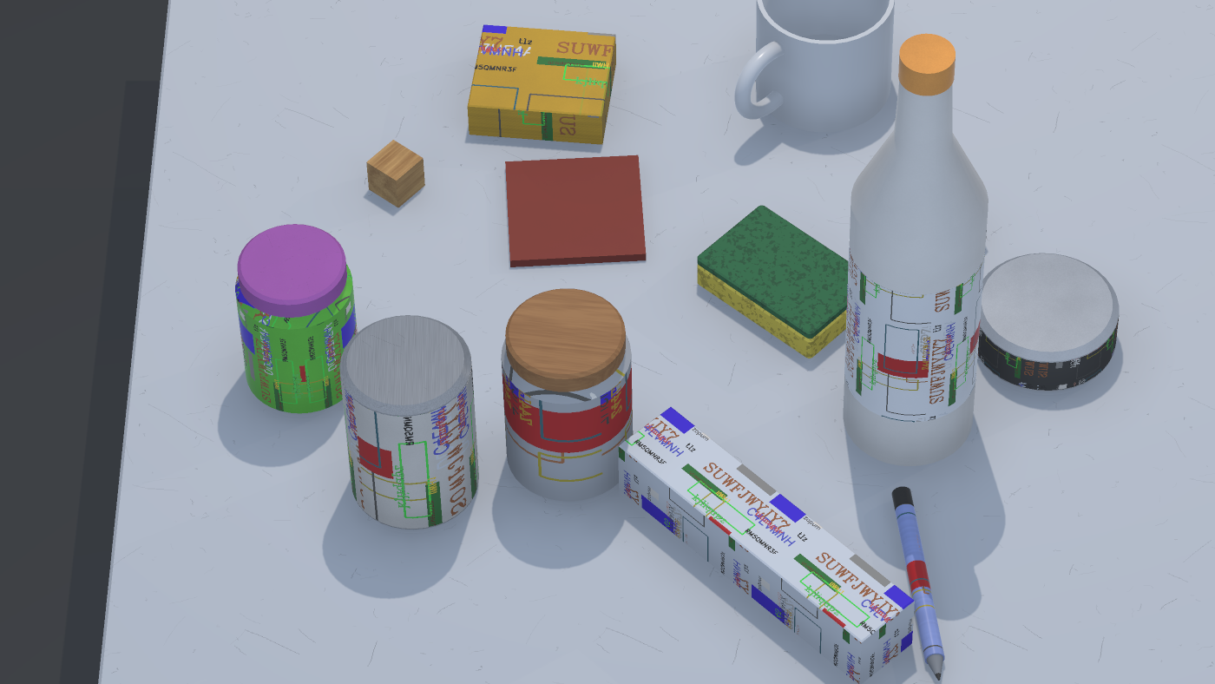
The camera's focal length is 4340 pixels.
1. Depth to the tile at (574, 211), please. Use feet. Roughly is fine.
9 feet
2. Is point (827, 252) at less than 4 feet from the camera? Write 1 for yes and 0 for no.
0
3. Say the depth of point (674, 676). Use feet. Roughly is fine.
8 feet
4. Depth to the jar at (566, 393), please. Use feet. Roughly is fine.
8 feet
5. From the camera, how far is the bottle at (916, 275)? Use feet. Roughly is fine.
8 feet
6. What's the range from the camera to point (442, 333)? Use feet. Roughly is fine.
8 feet
